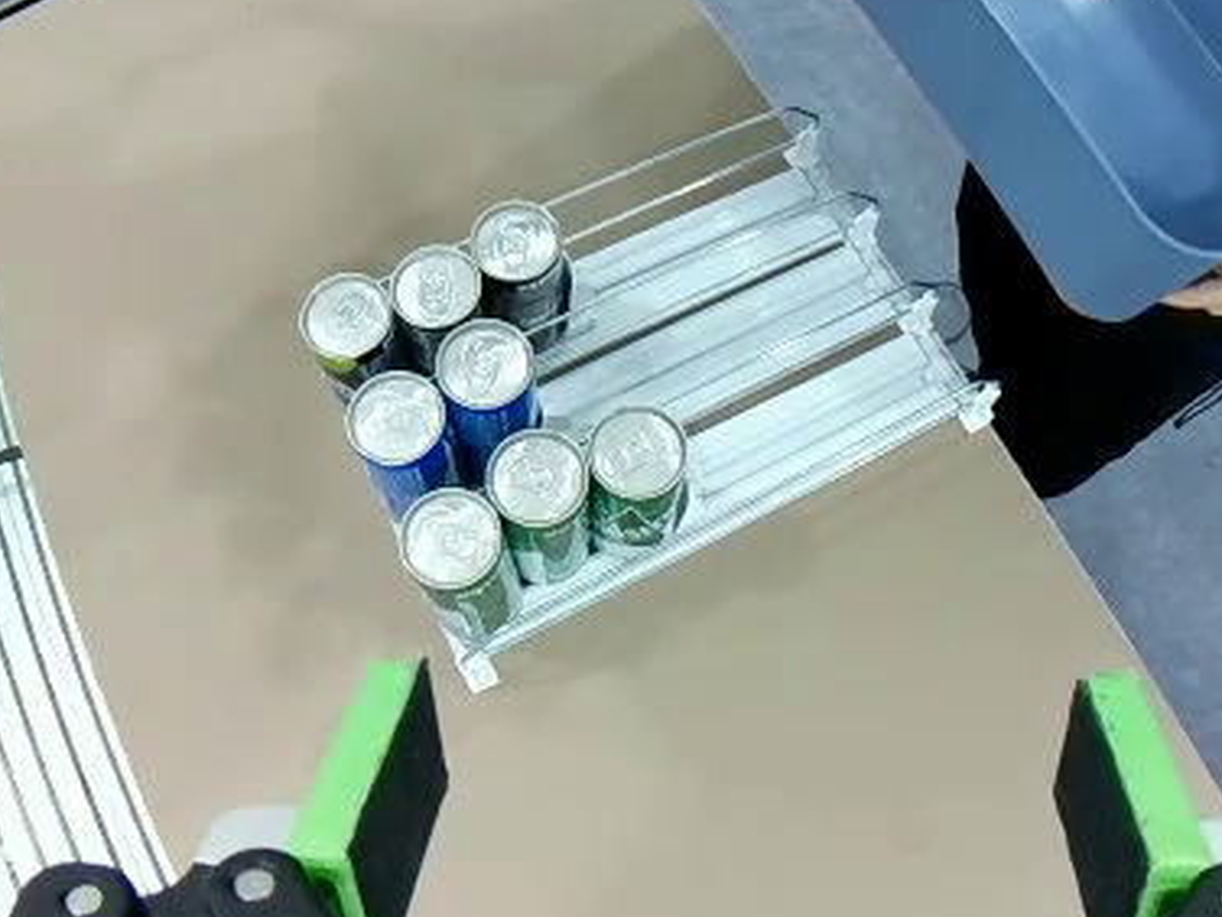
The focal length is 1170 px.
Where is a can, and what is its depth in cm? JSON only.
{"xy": [541, 469], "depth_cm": 58.2}
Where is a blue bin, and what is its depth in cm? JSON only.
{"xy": [1126, 50], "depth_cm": 62.2}
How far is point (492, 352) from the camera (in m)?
0.605
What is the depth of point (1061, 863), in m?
0.657
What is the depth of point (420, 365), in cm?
67.8
